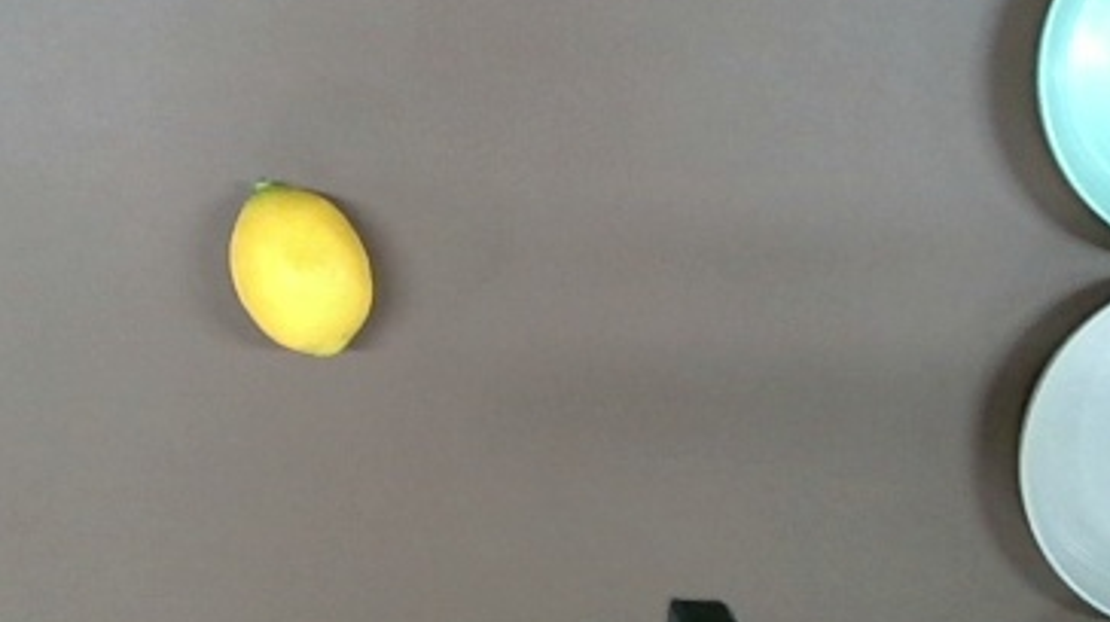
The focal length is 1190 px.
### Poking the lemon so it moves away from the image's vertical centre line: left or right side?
right

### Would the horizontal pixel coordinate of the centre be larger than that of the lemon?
yes

